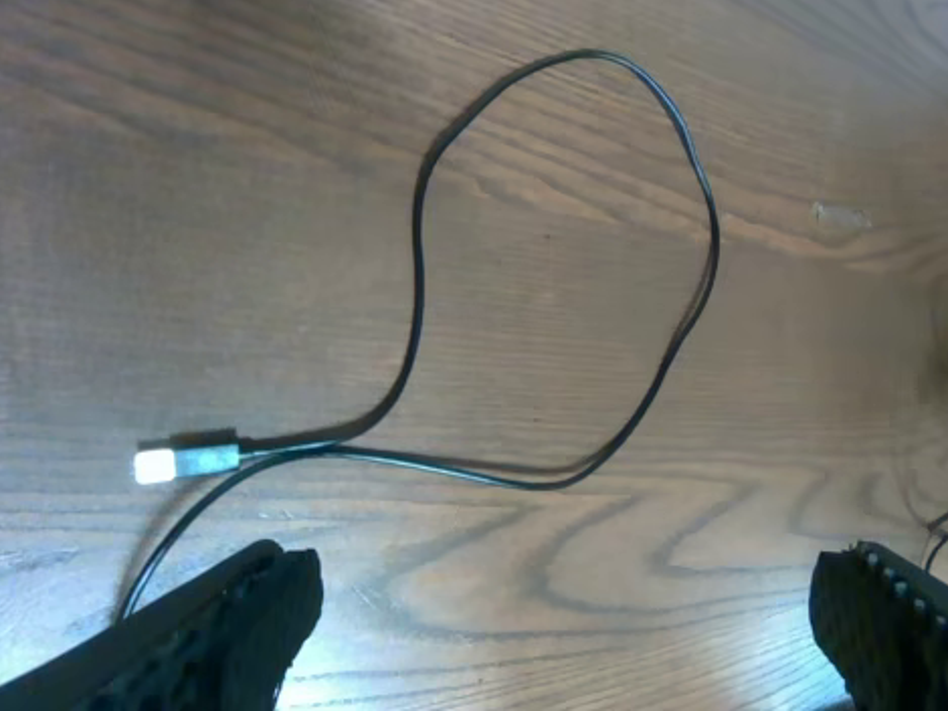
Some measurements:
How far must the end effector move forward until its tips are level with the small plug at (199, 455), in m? 0.169 m
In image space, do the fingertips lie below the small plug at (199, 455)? yes
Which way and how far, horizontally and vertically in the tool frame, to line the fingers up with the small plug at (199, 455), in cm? left by 16.5 cm and down by 9.9 cm
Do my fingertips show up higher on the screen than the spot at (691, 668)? yes
